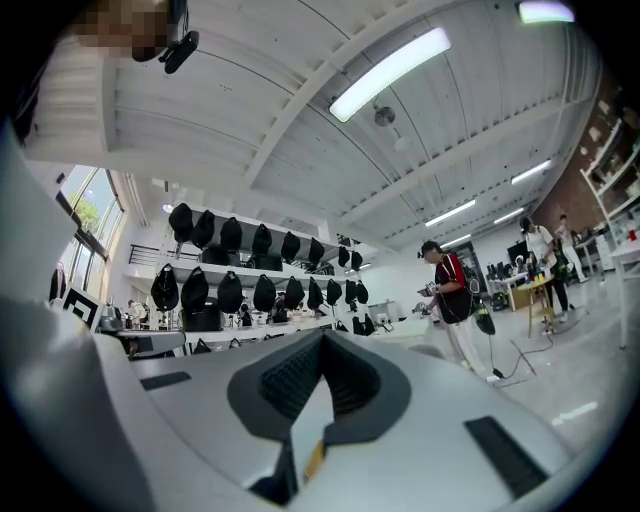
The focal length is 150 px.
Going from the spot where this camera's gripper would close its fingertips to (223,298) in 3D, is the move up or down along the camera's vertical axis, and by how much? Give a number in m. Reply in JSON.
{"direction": "down", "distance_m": 0.189}

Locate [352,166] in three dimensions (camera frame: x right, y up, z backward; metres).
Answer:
(0.408, 1.274, -1.908)

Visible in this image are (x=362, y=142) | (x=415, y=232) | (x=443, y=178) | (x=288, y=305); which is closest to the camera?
(x=288, y=305)

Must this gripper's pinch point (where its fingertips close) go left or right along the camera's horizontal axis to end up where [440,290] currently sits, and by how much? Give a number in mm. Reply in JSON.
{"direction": "right", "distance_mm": 1176}

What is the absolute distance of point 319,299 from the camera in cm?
124.4

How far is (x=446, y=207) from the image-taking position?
2.992 meters

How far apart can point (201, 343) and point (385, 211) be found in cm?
342.2

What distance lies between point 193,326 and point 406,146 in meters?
2.478

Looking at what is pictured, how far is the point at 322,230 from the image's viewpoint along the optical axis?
8.517 feet

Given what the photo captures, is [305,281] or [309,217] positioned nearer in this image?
[305,281]

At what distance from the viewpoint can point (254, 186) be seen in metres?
1.861

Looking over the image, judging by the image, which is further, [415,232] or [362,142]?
[415,232]

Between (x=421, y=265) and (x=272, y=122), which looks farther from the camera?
(x=421, y=265)

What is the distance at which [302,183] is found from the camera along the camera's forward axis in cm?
209.1

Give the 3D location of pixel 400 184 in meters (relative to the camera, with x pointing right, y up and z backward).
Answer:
(1.253, 1.187, -2.161)

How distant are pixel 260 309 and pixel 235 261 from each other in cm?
44.7

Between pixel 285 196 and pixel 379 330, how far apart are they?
7.272 feet

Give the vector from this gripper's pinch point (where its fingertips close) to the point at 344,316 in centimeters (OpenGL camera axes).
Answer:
(22.1, -54.6, -135.8)

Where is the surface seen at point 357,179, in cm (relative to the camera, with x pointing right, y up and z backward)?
(52.6, 120.2, -214.5)

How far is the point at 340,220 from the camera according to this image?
118.33 inches

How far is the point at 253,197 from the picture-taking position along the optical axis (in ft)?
6.119

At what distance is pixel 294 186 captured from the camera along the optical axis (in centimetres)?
211.9

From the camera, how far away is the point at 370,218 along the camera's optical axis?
3201 millimetres

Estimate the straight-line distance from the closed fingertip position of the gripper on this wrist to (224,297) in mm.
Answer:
903

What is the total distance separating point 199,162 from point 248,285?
1.657 metres

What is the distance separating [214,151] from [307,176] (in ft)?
4.072

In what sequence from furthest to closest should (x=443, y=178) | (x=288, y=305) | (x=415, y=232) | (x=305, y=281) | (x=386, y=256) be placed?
(x=386, y=256)
(x=415, y=232)
(x=443, y=178)
(x=305, y=281)
(x=288, y=305)
